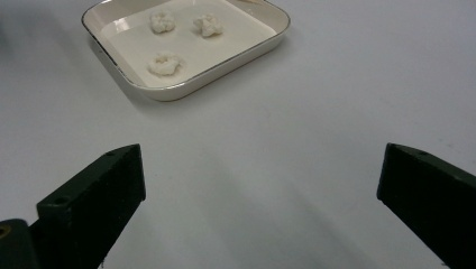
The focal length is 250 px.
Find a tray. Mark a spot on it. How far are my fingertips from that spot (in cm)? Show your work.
Where the fingertips would meet: at (256, 148), depth ≈ 11.2 cm
Tray: at (255, 21), depth ≈ 24.0 cm
Ahead = object depth - fingertip depth = 24.0 - 11.2 = 12.8 cm
Right of the fingertips ≈ 0.9 cm
Down from the fingertips ≈ -11.7 cm
Distance = √(ahead² + right² + down²) = √(12.8² + 0.9² + (-11.7)²) = 17.4 cm
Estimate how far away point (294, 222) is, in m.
0.127
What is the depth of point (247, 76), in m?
0.196
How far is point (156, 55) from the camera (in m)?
0.196
